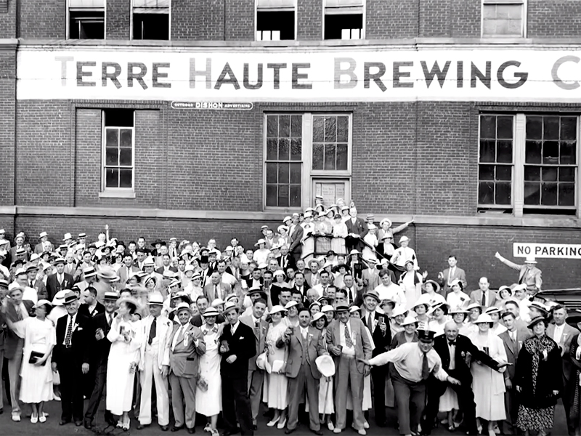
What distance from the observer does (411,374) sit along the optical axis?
8574mm

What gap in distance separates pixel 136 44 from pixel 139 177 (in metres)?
3.77

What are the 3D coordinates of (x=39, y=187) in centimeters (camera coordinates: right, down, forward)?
(-728, -87, 1736)

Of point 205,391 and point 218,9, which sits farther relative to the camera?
point 218,9

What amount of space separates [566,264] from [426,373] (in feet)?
31.6

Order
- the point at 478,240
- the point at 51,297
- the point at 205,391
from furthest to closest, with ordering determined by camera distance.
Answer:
the point at 478,240 > the point at 51,297 > the point at 205,391

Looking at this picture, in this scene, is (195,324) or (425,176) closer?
(195,324)

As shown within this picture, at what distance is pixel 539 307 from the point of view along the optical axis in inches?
378

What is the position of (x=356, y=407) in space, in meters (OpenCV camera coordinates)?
(0.99, 2.82, 8.98)

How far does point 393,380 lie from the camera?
878 cm

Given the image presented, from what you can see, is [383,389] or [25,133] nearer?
[383,389]

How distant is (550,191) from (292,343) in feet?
36.3

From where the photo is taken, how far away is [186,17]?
17.1 m

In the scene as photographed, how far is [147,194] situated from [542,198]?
11202 mm

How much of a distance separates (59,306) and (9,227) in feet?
30.1

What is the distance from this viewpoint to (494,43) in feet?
53.8

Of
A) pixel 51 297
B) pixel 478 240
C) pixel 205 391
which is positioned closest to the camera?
pixel 205 391

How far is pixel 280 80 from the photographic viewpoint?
55.8ft

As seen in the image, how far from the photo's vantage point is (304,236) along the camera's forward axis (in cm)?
1404

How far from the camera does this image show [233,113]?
17124mm

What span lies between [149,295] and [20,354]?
7.18 ft

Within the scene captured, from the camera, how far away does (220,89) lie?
17.1 metres

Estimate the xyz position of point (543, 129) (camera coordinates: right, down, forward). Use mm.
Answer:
(7041, -2455, 16812)
